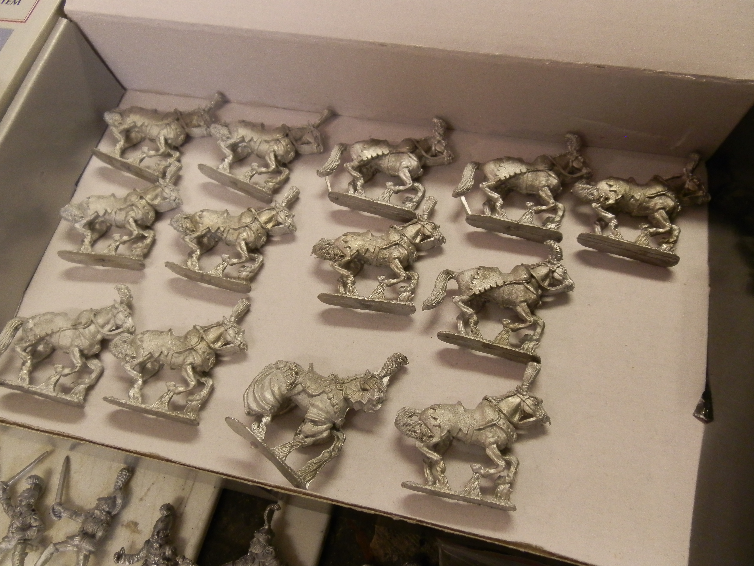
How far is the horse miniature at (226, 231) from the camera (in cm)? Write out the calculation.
Edges: (166, 262), (296, 230)
Actual span ≈ 5.2 cm
Span in the image = √((296 - 166)² + (262 - 230)²) = 134 px
Focal length ≈ 610 px
Depth = focal length · actual span / span in the image = 610 · 5.2 / 134 = 23.7 cm
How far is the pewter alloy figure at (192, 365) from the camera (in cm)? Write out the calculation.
Edges: (109, 348), (247, 348)
Actual span ≈ 4.9 cm
Span in the image = 247 - 109 = 138 px
Depth = focal length · actual span / span in the image = 610 · 4.9 / 138 = 21.7 cm
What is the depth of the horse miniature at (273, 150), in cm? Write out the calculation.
Edges: (198, 166), (323, 150)
Actual span ≈ 5.2 cm
Span in the image = √((323 - 198)² + (166 - 150)²) = 126 px
Depth = focal length · actual span / span in the image = 610 · 5.2 / 126 = 25.2 cm
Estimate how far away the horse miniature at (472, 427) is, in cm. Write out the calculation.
Edges: (394, 422), (550, 422)
Actual span ≈ 5.0 cm
Span in the image = 550 - 394 = 156 px
Depth = focal length · actual span / span in the image = 610 · 5.0 / 156 = 19.6 cm
